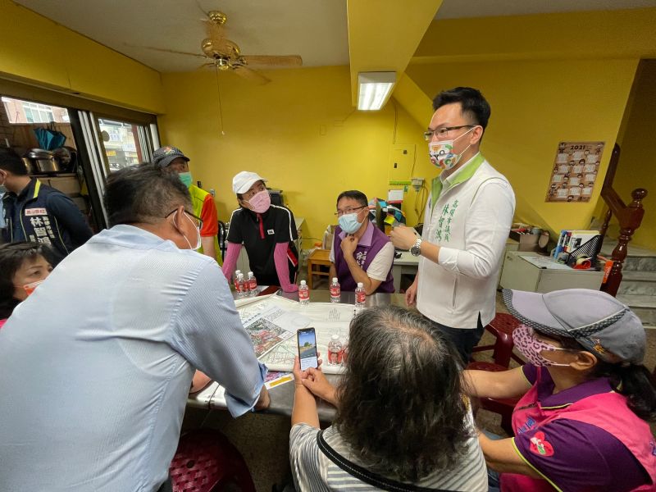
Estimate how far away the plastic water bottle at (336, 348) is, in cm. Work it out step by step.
Edges: (335, 334), (335, 366)
Physical span ≈ 13.8 cm
Span in the image = 366 − 334 = 32 px
Focal length ≈ 260 px
Depth = focal length × physical span / span in the image = 260 × 13.8 / 32 = 112.1 cm
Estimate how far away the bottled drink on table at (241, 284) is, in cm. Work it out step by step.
Edges: (239, 270), (244, 297)
Physical span ≈ 18.0 cm
Span in the image = √((244 − 239)² + (297 − 270)²) = 27 px
Depth = focal length × physical span / span in the image = 260 × 18.0 / 27 = 173.3 cm
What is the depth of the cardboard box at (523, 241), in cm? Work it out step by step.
Edges: (509, 237), (539, 238)
Physical span ≈ 35.8 cm
Span in the image = √((539 − 509)² + (238 − 237)²) = 30 px
Depth = focal length × physical span / span in the image = 260 × 35.8 / 30 = 310.3 cm
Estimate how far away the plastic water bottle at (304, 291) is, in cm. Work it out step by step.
Edges: (304, 279), (304, 304)
Physical span ≈ 14.9 cm
Span in the image = 304 − 279 = 25 px
Depth = focal length × physical span / span in the image = 260 × 14.9 / 25 = 155.0 cm
